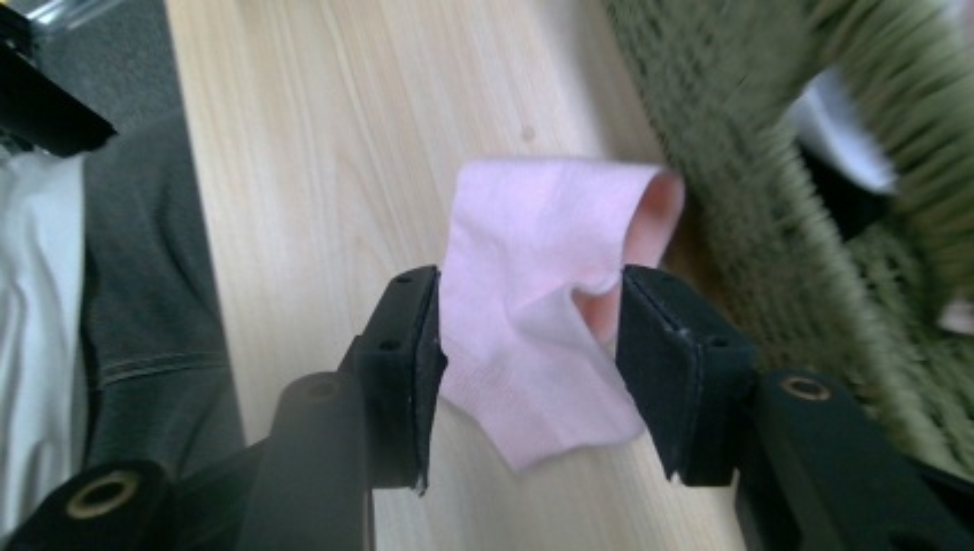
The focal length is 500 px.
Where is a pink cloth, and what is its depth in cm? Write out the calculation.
Pixel: (559, 219)
Opposite edges: (525, 466), (574, 162)
Apparent size = √((574 - 525)² + (466 - 162)²) = 308 px
Actual size ≈ 11.0 cm
Distance from the camera = focal length × actual size / apparent size = 500 × 11.0 / 308 = 17.9 cm
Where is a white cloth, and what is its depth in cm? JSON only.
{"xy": [42, 193], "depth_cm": 32.6}
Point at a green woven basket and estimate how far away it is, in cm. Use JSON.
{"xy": [837, 301], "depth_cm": 10.5}
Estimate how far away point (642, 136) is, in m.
0.190
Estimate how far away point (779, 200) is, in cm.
11.3
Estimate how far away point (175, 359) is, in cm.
31.8
